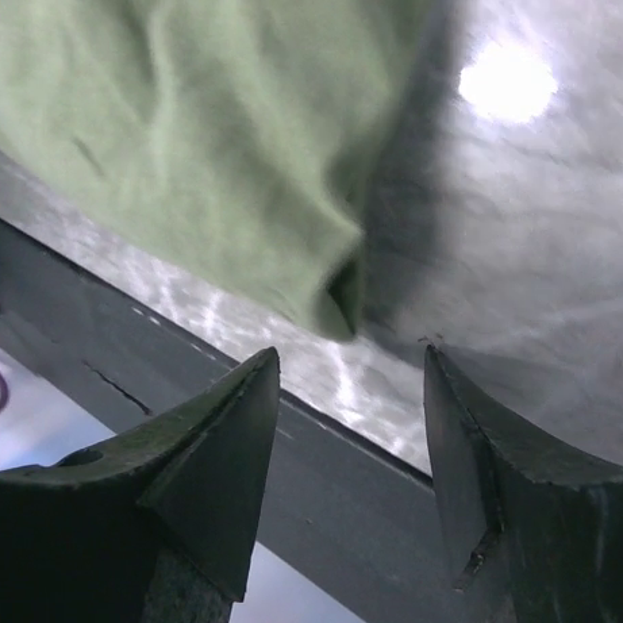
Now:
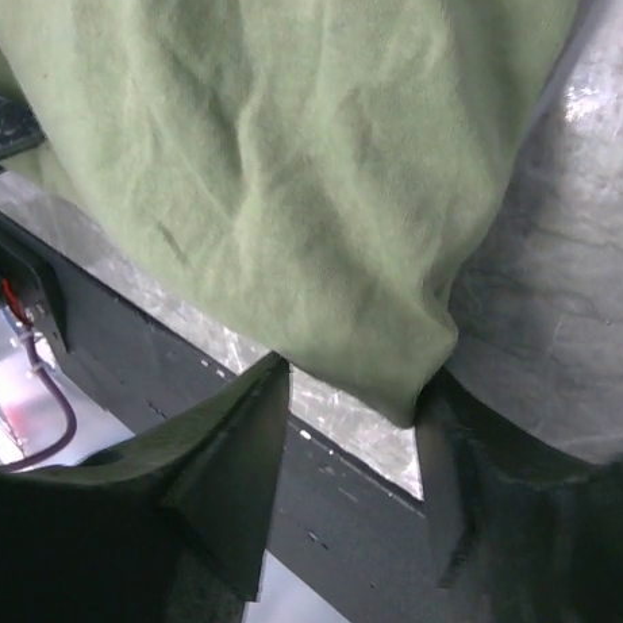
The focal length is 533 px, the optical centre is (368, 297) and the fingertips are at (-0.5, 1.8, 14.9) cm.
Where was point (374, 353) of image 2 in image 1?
[283, 249]
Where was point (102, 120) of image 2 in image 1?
[12, 32]
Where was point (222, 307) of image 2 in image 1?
[140, 218]
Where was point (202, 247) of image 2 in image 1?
[117, 159]
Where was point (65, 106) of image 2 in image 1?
out of view
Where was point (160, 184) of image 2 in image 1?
[74, 97]
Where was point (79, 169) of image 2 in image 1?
out of view
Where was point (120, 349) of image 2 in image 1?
[52, 306]
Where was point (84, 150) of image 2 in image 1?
out of view
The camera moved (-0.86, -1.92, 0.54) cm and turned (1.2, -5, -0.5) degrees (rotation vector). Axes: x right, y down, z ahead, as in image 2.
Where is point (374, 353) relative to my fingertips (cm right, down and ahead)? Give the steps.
Same point in image 1: (283, 249)
Lens distortion: small
Without the rotation = (283, 249) rotated by (-1.2, 5, 0.5) degrees = (331, 260)
Disparity in y = 260 − 353 = -93 px
Pixels from centre = 260 − 297 = -37 px
Depth = (focal length × move down − pixels from centre × move ahead) / disparity = (533 × (-1.92) − (-37) × 0.54) / (-93) = (-1023.36 − (-19.98)) / (-93) = -1003.38 / (-93) = 10.8 cm
Right of the camera = (x − centre x) × depth / focal length = (374 − 368) × 10.8 / 533 = 0.1 cm
Down from the camera = (y − centre y) × depth / focal length = (353 − 297) × 10.8 / 533 = 1.1 cm
Offset = (right, down, depth) − fingertips = (0.1, 1.1, 10.8) − (-0.5, 1.8, 14.9) = (0.6, -0.7, -4.1) cm
Is that point where the fingertips would close? no
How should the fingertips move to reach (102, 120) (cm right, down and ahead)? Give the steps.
Same point in image 1: (12, 32)
Lens distortion: small
Without the rotation = (12, 32) rotated by (-1.2, 5, 0.5) degrees = (81, 56)
Disparity in y = 56 − 120 = -64 px
Pixels from centre = 56 − 297 = -241 px
Depth = (focal length × move down − pixels from centre × move ahead) / disparity = (533 × (-1.92) − (-241) × 0.54) / (-64) = (-1023.36 − (-130.14)) / (-64) = -893.22 / (-64) = 14.0 cm
Right of the camera = (x − centre x) × depth / focal length = (102 − 368) × 14.0 / 533 = -7.0 cm
Down from the camera = (y − centre y) × depth / focal length = (120 − 297) × 14.0 / 533 = -4.6 cm
Offset = (right, down, depth) − fingertips = (-7.0, -4.6, 14.0) − (-0.5, 1.8, 14.9) = (-6.5, -6.4, -0.9) cm
Is that point where the fingertips would close? no
